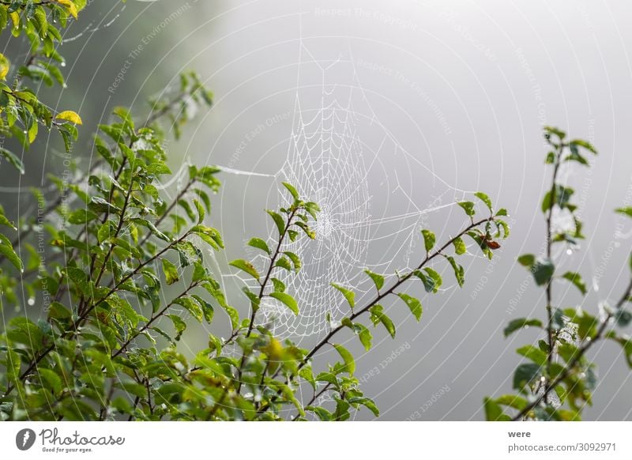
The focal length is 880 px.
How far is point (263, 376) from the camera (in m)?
0.902
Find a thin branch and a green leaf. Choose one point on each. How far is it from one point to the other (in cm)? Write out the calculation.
Thin branch: pixel (378, 299), depth ≈ 94.2 cm
Green leaf: pixel (521, 325), depth ≈ 82.7 cm
Difference in the image plane ≈ 12.7 cm
Depth difference = 94.2 - 82.7 = 11.5 cm
Total distance = sqrt(difference in the image plane^2 + depth difference^2) = sqrt(12.7^2 + 11.5^2) = 17.1 cm
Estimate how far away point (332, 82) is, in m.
1.304
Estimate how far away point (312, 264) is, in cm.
140.8
